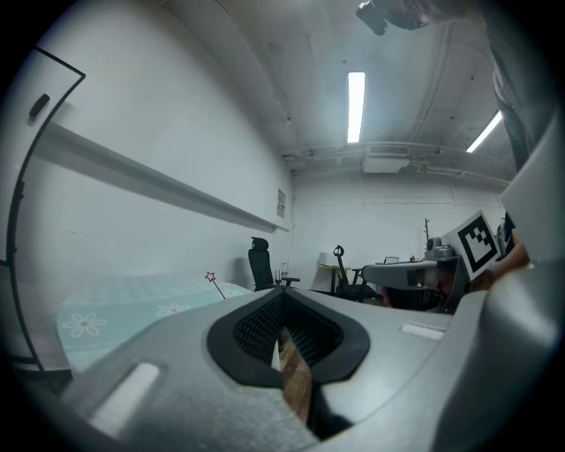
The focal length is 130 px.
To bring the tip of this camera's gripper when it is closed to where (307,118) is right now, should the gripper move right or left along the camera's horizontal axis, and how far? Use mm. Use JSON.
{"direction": "right", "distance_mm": 402}

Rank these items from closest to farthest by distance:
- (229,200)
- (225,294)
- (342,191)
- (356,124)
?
(225,294)
(229,200)
(356,124)
(342,191)

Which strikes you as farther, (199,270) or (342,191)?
(342,191)

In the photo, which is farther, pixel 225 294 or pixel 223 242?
pixel 223 242

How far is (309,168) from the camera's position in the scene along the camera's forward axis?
323.3cm

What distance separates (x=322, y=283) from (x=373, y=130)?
10.663 ft

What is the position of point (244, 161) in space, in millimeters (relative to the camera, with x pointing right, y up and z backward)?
(-486, 805, -1583)

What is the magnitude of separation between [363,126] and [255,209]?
2.37 metres

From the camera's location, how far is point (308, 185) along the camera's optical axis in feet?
10.75

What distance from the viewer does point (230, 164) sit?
1.35 metres

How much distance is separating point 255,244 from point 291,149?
212.0cm

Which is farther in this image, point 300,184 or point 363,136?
point 300,184

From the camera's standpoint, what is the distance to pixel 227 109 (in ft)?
3.91

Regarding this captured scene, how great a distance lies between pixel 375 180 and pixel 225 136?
3.21 meters

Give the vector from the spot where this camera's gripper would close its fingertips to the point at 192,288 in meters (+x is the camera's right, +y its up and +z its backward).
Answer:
(-0.598, -0.360, -0.610)

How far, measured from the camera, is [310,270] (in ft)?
9.40

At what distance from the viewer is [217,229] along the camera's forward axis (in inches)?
54.57

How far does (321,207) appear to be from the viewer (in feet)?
10.04

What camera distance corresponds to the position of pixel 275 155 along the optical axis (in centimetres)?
246.1

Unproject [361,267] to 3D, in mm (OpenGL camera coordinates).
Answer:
(1666, -901, -2525)

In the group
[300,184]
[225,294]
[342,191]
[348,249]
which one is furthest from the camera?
[300,184]

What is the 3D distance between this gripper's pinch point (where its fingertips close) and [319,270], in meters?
2.97

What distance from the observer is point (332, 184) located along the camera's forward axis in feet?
10.08

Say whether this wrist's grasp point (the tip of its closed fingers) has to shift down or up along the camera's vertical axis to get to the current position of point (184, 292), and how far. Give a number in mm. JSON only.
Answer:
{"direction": "down", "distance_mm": 345}

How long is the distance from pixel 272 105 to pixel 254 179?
47.24 inches

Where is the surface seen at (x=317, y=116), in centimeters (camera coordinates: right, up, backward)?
(56.1, 177.6, -178.7)

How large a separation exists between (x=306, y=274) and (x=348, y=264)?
93.4 cm
